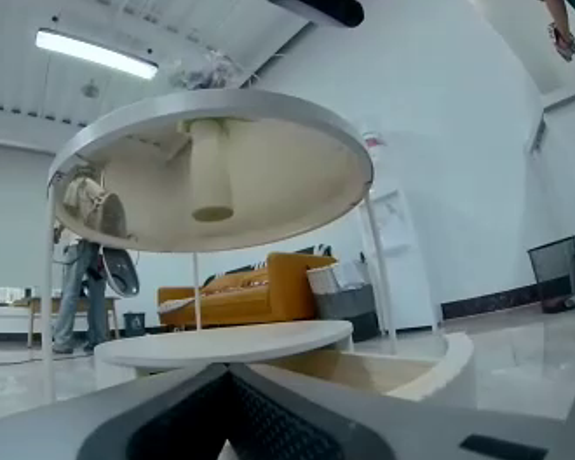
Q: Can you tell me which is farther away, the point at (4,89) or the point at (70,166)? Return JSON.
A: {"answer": "point at (4,89)"}
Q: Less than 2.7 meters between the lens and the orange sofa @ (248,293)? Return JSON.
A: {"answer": true}
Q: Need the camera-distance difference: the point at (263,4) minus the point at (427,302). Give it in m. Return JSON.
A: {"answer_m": 0.77}
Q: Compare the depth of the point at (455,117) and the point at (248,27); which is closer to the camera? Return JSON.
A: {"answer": "point at (455,117)"}
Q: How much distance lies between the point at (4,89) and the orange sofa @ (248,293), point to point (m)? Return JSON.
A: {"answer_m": 3.68}
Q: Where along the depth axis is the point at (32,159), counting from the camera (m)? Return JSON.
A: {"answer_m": 2.33}
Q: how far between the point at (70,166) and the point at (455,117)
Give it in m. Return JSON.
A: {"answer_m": 2.02}
